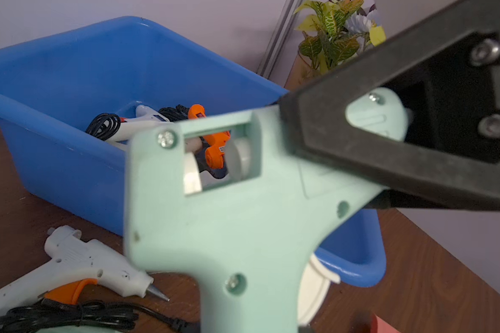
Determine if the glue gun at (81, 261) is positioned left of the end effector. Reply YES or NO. YES.
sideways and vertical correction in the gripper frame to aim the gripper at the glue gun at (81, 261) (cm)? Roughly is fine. 14 centimeters to the left; 9 centimeters down.
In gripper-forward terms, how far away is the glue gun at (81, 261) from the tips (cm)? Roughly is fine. 13 centimeters.
